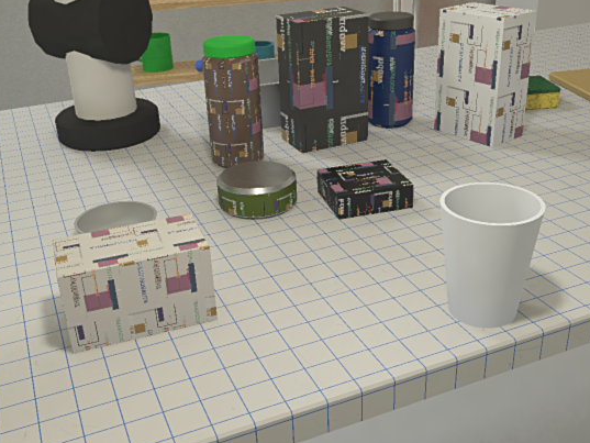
[request] how about the cup at (488,250), is it farther than 40 cm from the camera
Return a boolean.
[reply] True
[request] I'd like to know the distance between the can at (257,189) and the point at (258,47). (Unit: centimetres) Round it.
[reply] 139 cm
[request] What's the length of the vector from the point at (314,191) to the cup at (488,250)? (Unit: centimetres) Round it.
[reply] 31 cm
[request] What's the z-distance of the point at (258,47) from the camera? (Unit: centimetres) Round it.
[reply] 201 cm
